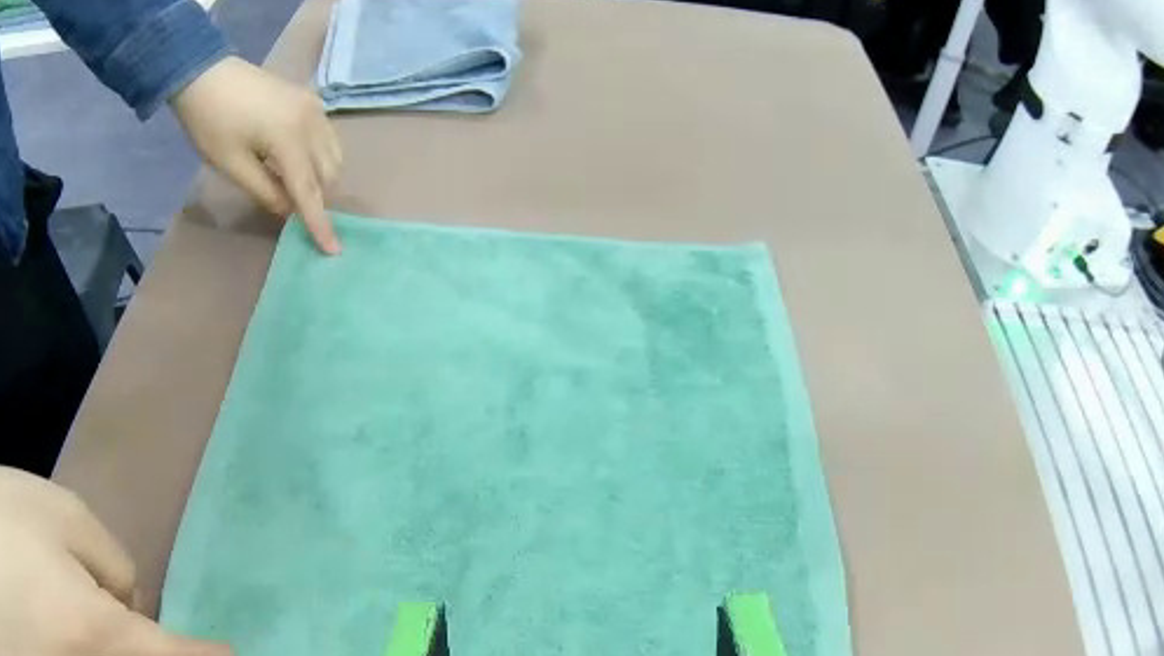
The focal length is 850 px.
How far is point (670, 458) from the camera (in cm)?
47.3
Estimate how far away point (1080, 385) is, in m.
0.738
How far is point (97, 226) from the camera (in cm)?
125.5
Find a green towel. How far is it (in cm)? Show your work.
Location: (546, 436)
Opposite edges: (205, 456), (824, 495)
Apparent span = sqrt((824 - 205)^2 + (495 - 456)^2) = 620 px
Physical span ≈ 35.0 cm
Distance from the camera = focal length * physical span / apparent span = 850 * 35.0 / 620 = 48.0 cm
